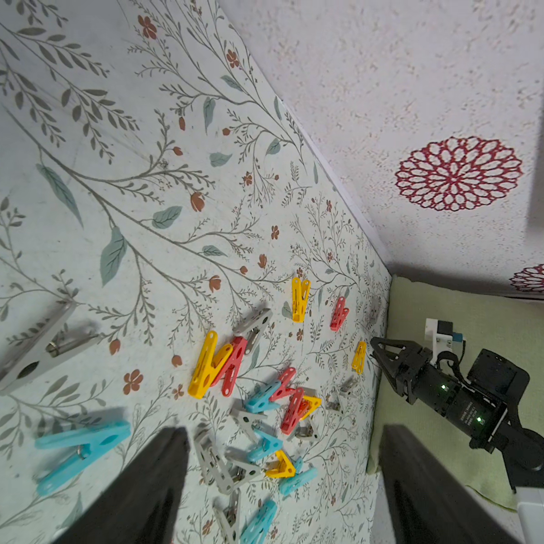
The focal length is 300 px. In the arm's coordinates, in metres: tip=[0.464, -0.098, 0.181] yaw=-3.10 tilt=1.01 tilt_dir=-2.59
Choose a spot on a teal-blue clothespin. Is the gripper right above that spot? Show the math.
Teal-blue clothespin: pixel (93, 440)
Going straight down, the gripper lands at: (77, 349)
Offset right in the image ≈ 0.008 m
Offset up in the image ≈ -0.060 m
Image right, in the arm's axes = (cos(yaw), sin(yaw)) = (cos(-3.10), sin(-3.10)) = (-0.999, -0.042)
Image up, in the arm's axes = (-sin(yaw), cos(yaw)) = (0.042, -0.999)
Move = offset right × image right + offset up × image up = 0.008 × (-0.999, -0.042) + (-0.060) × (0.042, -0.999) = (-0.011, 0.060) m
Goal = tip + move = (0.464, -0.098) + (-0.011, 0.060) = (0.453, -0.038) m
Length of the move = √((-0.011)² + 0.060²) = 0.061 m
Lined up (within 0.02 m)? 0.061 ≥ 0.02, so no
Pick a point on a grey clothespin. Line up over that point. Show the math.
Grey clothespin: pixel (42, 356)
Going straight down, the gripper lands at: (77, 349)
Offset right in the image ≈ -0.018 m
Offset up in the image ≈ 0.001 m
Image right, in the arm's axes = (cos(yaw), sin(yaw)) = (cos(-3.10), sin(-3.10)) = (-0.999, -0.042)
Image up, in the arm's axes = (-sin(yaw), cos(yaw)) = (0.042, -0.999)
Move = offset right × image right + offset up × image up = -0.018 × (-0.999, -0.042) + 0.001 × (0.042, -0.999) = (0.018, 0.000) m
Goal = tip + move = (0.464, -0.098) + (0.018, 0.000) = (0.482, -0.098) m
Length of the move = √(0.018² + 0.000²) = 0.018 m
Lined up before the move (within 0.02 m)? 0.018 < 0.02, so yes
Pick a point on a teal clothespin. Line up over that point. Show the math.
Teal clothespin: pixel (272, 443)
Going straight down, the gripper lands at: (77, 349)
Offset right in the image ≈ 0.198 m
Offset up in the image ≈ -0.154 m
Image right, in the arm's axes = (cos(yaw), sin(yaw)) = (cos(-3.10), sin(-3.10)) = (-0.999, -0.042)
Image up, in the arm's axes = (-sin(yaw), cos(yaw)) = (0.042, -0.999)
Move = offset right × image right + offset up × image up = 0.198 × (-0.999, -0.042) + (-0.154) × (0.042, -0.999) = (-0.204, 0.146) m
Goal = tip + move = (0.464, -0.098) + (-0.204, 0.146) = (0.260, 0.048) m
Length of the move = √((-0.204)² + 0.146²) = 0.251 m
Lined up before the move (within 0.02 m)? 0.251 ≥ 0.02, so no
